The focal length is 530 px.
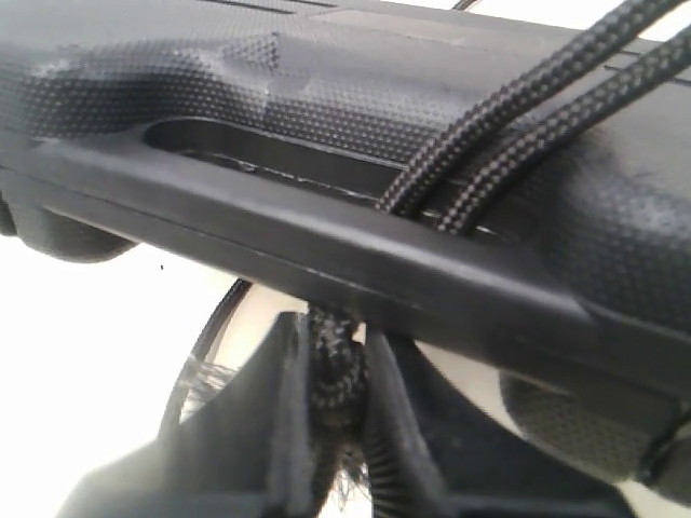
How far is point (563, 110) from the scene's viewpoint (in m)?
0.086

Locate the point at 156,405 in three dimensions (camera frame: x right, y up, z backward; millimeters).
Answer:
(-90, -82, -257)

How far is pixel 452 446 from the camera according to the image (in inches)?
2.59

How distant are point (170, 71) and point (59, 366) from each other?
0.223 metres

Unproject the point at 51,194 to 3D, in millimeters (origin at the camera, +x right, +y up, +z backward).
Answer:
(-62, 9, -114)

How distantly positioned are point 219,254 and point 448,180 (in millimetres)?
47

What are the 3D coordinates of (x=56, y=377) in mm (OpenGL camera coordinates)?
(-145, -72, -272)

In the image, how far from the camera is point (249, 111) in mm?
106

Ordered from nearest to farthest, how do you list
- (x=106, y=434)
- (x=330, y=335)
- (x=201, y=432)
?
(x=201, y=432) → (x=330, y=335) → (x=106, y=434)

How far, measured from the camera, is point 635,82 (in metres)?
0.082

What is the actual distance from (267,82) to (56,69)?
0.041 metres

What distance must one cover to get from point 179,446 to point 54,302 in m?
0.268

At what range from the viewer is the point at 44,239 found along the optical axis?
0.124m

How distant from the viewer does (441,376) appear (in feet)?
0.290

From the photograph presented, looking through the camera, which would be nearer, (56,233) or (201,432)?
(201,432)

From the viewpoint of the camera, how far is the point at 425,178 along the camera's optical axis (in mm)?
95

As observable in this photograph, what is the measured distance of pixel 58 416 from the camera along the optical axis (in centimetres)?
26.1

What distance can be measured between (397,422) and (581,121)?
5.5cm

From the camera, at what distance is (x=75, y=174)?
0.358ft

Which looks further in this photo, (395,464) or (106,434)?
(106,434)

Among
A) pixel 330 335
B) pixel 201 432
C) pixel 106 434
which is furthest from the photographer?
pixel 106 434

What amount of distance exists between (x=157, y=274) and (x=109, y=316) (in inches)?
1.27
